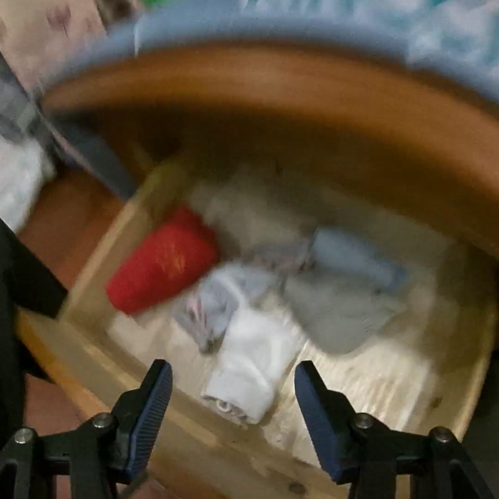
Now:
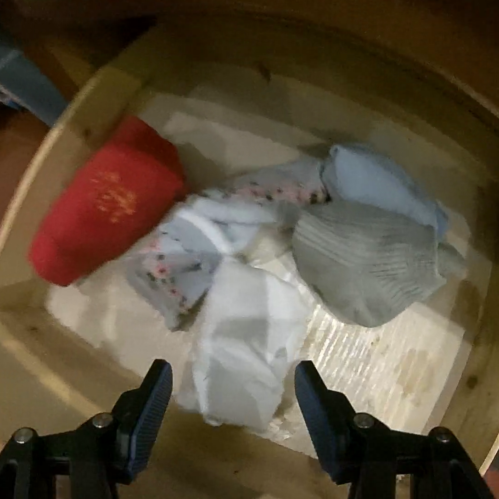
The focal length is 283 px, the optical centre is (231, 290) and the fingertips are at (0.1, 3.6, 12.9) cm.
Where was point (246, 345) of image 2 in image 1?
[252, 364]
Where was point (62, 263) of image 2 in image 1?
[131, 301]
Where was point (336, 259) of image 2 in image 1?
[318, 306]
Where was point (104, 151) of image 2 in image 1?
[165, 227]
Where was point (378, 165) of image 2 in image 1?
[347, 241]
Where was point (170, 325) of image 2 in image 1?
[201, 349]
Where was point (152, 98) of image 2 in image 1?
[196, 184]
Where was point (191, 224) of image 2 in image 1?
[221, 281]
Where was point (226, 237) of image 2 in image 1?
[243, 290]
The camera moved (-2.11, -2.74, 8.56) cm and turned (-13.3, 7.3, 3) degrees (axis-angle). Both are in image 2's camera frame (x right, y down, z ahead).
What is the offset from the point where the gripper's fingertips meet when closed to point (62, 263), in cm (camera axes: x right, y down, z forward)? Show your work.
Match in image 1: (131, 301)
Lens distortion: too large to triangulate
Depth ≈ 16.4 cm
Right of the camera ≈ -11.3 cm
Down from the camera ≈ -1.8 cm
From the fingertips = (right, down, depth) - fingertips = (-11.3, -1.8, 16.4) - (0.1, 3.6, 12.9) = (-11.4, -5.4, 3.5) cm
Between the fingers? no
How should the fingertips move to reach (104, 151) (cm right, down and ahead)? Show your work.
Match in image 1: (165, 227)
Lens distortion: too large to triangulate
Depth ≈ 16.1 cm
Right of the camera ≈ -8.6 cm
Down from the camera ≈ -9.4 cm
From the fingertips = (right, down, depth) - fingertips = (-8.6, -9.4, 16.1) - (0.1, 3.6, 12.9) = (-8.7, -13.0, 3.2) cm
Between the fingers? no
